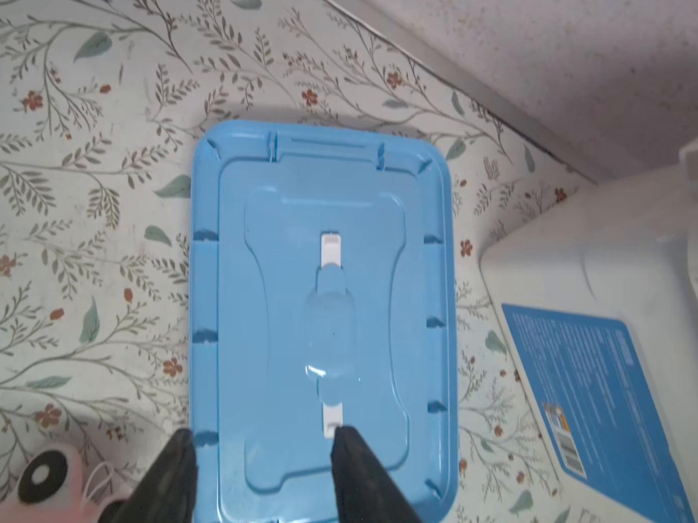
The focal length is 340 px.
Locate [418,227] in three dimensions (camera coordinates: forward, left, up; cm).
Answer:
(35.0, -6.1, 3.1)

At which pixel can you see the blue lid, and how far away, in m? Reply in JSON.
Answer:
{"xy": [322, 320], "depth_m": 0.302}

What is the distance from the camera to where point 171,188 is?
247 millimetres

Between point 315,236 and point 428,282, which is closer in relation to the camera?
point 315,236

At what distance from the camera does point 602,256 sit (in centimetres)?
28.0

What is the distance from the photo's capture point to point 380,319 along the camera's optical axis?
1.080ft

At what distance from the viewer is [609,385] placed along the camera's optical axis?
304mm

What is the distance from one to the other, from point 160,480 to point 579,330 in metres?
0.310

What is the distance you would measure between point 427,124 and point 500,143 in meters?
0.094

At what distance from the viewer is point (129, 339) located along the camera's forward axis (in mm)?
231

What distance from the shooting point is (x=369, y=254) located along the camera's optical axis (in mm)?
325

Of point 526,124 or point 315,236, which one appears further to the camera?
point 526,124

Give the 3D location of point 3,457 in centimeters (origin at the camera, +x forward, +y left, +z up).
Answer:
(19.0, 23.8, -13.0)

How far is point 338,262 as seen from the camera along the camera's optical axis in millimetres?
309

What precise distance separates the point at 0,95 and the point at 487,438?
513 millimetres

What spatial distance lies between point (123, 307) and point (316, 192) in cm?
18.1

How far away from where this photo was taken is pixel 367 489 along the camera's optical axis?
0.245 feet
